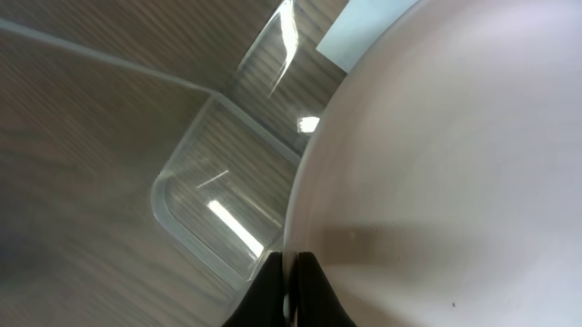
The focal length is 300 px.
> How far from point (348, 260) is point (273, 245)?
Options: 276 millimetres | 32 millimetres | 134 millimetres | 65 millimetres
65 millimetres
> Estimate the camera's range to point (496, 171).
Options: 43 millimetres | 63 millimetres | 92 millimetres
92 millimetres
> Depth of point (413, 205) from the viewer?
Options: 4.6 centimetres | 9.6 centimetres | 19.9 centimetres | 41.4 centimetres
9.6 centimetres
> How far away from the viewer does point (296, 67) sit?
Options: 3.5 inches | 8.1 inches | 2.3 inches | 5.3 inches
5.3 inches
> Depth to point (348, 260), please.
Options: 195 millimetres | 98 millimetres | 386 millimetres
98 millimetres
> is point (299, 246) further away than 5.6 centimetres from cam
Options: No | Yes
Yes
